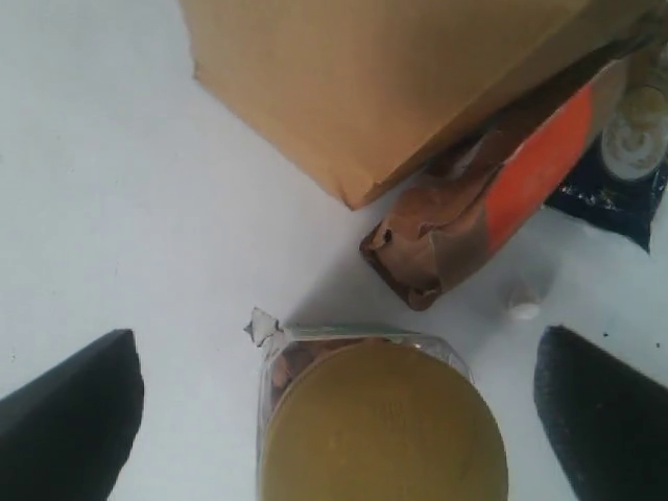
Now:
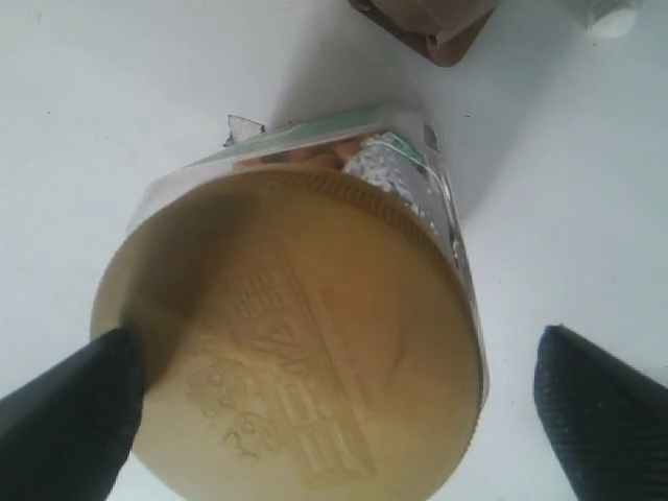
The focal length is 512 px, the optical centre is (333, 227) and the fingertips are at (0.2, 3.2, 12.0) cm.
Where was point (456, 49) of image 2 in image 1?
[427, 302]
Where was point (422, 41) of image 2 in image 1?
[406, 292]
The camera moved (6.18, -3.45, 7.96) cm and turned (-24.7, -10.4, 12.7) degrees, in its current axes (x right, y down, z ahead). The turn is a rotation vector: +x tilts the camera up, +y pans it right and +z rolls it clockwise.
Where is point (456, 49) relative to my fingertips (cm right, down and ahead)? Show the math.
In image 1: (427, 302)
Lens distortion: small
Without the rotation = (427, 302) rotated by (24.7, 10.4, -12.7) degrees = (524, 39)
Parallax in x = 524 - 456 = 68 px
Pixels from centre = 524 - 333 = 191 px
Depth = (focal length * move right - pixels from centre * move ahead) / parallax = (512 * 6.18 - 191 * 7.96) / 68 = (3164.16 - 1520.36) / 68 = 1643.8 / 68 = 24.2 cm
Right of the camera = (x - centre x) * depth / focal length = (456 - 333) * 24.2 / 512 = 5.8 cm
Down from the camera = (y - centre y) * depth / focal length = (49 - 227) * 24.2 / 512 = -8.4 cm
Offset = (right, down, depth) - fingertips = (5.8, -8.4, 24.2) - (0.2, 3.2, 12.0) = (5.6, -11.6, 12.2) cm
If I closed now, would that point be between the fingertips? no
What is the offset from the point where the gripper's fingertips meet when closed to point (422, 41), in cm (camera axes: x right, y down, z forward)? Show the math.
In image 1: (406, 292)
Lens distortion: small
Without the rotation = (406, 292) rotated by (24.7, 10.4, -12.7) degrees = (499, 34)
Parallax in x = 499 - 422 = 77 px
Pixels from centre = 499 - 333 = 166 px
Depth = (focal length * move right - pixels from centre * move ahead) / parallax = (512 * 6.18 - 166 * 7.96) / 77 = (3164.16 - 1321.36) / 77 = 1842.8 / 77 = 23.9 cm
Right of the camera = (x - centre x) * depth / focal length = (422 - 333) * 23.9 / 512 = 4.2 cm
Down from the camera = (y - centre y) * depth / focal length = (41 - 227) * 23.9 / 512 = -8.7 cm
Offset = (right, down, depth) - fingertips = (4.2, -8.7, 23.9) - (0.2, 3.2, 12.0) = (4.0, -11.9, 11.9) cm
If I closed now, would that point be between the fingertips? no
